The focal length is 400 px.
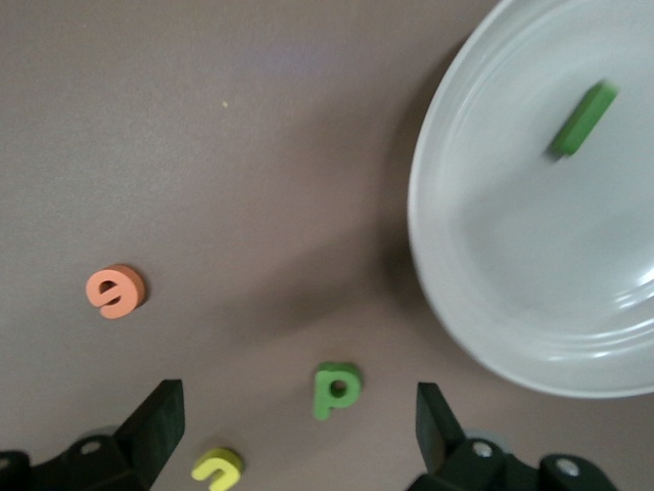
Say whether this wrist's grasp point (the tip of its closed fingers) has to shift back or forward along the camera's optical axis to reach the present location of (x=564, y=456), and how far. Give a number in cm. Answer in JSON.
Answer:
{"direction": "back", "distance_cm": 6.6}

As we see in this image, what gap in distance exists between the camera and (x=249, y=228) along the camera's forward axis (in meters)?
0.194

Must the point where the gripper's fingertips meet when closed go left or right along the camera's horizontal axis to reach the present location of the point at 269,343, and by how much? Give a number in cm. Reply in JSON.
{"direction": "left", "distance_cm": 2.2}

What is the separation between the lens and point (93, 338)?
8.38 inches

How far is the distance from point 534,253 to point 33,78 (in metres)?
0.246

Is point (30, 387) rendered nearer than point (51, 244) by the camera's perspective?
No

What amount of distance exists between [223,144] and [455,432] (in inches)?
5.88

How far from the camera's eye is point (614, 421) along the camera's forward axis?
0.227m

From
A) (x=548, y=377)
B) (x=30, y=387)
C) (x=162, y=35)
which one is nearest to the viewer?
(x=162, y=35)

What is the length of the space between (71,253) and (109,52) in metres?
0.099

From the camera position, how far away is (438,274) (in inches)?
7.01

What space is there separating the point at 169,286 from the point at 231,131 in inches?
3.38

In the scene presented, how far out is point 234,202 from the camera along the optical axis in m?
0.191

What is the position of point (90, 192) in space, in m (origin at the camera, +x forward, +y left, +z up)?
(0.190, 0.116, 0.026)

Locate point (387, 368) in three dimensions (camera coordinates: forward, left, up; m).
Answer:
(0.217, -0.032, -0.067)

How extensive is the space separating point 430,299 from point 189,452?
174mm

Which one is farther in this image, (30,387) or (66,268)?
(30,387)

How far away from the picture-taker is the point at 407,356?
215 millimetres

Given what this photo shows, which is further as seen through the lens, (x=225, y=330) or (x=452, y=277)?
(x=225, y=330)

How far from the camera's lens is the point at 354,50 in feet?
0.561

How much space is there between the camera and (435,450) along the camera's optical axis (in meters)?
0.120

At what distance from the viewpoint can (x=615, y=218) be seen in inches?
7.36

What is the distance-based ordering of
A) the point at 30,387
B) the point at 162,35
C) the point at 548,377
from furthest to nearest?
the point at 30,387 > the point at 548,377 > the point at 162,35

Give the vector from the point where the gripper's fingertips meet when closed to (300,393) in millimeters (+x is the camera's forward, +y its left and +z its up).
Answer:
(58, 5, -23)

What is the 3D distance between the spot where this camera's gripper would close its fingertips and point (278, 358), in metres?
0.055

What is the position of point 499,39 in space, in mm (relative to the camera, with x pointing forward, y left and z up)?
(154, -67, 82)

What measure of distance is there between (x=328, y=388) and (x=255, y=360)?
0.139 feet
